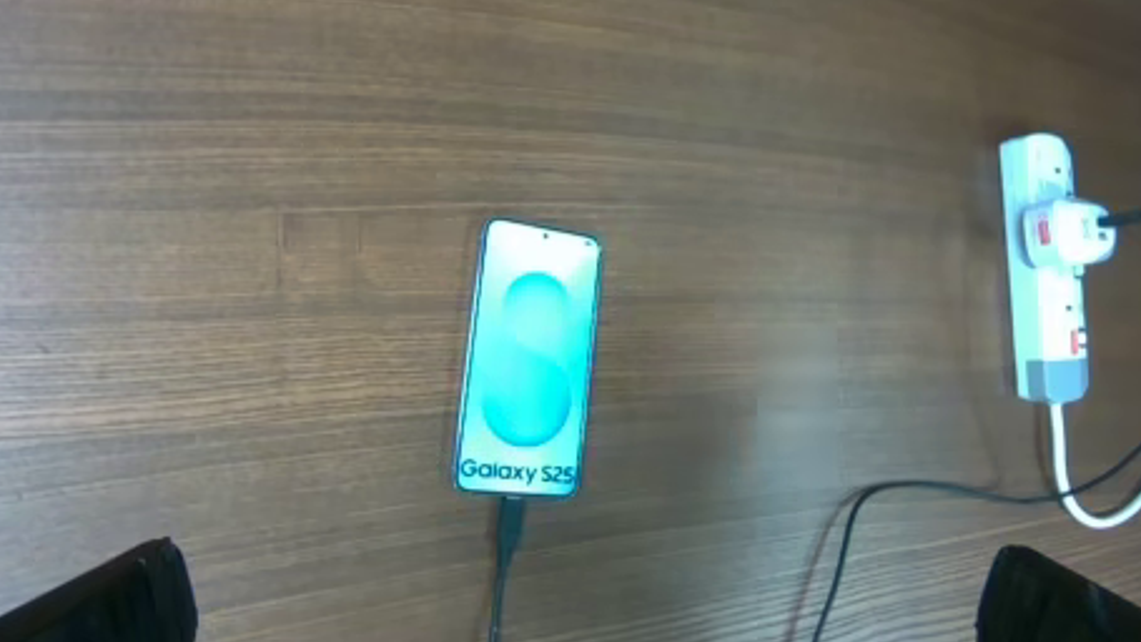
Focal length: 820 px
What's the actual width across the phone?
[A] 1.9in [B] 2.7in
[B] 2.7in
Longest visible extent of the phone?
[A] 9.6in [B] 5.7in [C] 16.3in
[B] 5.7in
